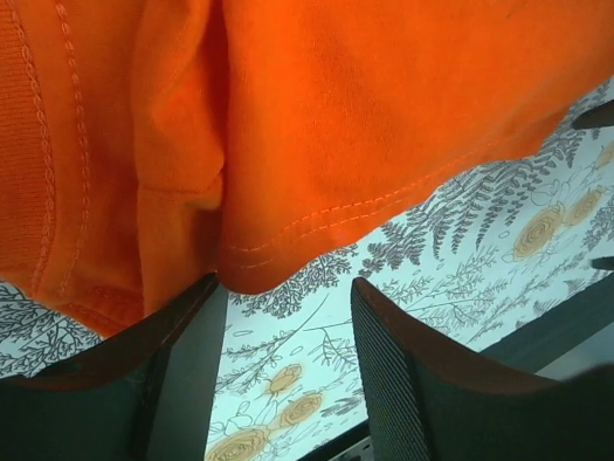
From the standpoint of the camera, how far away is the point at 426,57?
124 mm

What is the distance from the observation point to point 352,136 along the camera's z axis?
0.125 meters

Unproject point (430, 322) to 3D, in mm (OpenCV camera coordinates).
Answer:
(74, 55, 276)

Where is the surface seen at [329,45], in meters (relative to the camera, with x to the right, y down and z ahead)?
(0.005, -0.044, 0.109)

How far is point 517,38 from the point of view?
0.440 ft

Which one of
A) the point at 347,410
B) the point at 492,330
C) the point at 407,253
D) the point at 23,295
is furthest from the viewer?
the point at 492,330

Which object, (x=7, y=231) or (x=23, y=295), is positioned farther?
(x=23, y=295)

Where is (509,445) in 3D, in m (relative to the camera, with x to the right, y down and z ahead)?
(0.021, 0.023, 0.049)

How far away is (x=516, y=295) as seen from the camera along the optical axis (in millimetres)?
322

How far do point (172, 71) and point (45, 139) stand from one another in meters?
0.037

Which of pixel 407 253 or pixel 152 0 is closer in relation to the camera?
pixel 152 0

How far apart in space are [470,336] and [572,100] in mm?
194

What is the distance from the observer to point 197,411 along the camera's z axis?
0.108 meters

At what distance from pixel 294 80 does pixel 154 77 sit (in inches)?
1.32

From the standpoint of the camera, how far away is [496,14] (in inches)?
5.02

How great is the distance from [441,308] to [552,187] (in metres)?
0.091

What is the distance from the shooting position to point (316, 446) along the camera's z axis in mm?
300

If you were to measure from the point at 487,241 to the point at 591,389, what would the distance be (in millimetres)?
230

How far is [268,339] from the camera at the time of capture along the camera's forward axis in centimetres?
20.2

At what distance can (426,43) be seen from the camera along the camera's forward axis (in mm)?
122

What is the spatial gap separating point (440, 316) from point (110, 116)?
0.750ft

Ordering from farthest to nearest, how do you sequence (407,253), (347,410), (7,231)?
(347,410) → (407,253) → (7,231)
